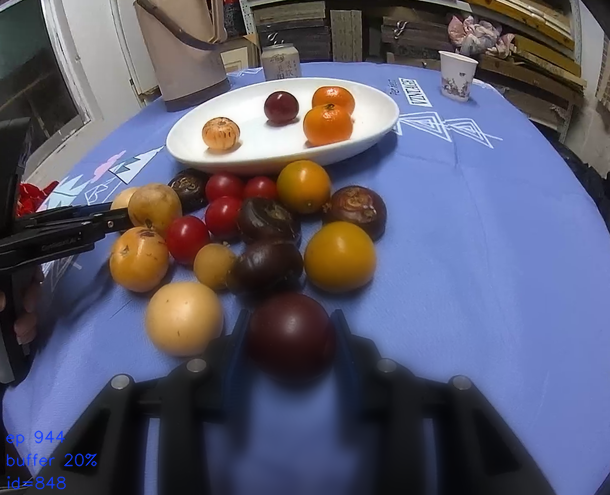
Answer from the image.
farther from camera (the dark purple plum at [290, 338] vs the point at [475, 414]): the dark purple plum at [290, 338]
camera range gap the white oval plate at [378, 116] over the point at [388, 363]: 0.177 m
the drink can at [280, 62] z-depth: 0.342 m
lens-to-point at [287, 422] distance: 0.098 m
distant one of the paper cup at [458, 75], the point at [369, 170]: the paper cup at [458, 75]
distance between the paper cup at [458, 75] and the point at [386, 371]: 0.467 m
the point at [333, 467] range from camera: 0.082 m
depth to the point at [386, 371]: 0.070 m
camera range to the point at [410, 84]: 0.391 m
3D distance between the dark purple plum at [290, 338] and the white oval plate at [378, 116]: 0.254 m
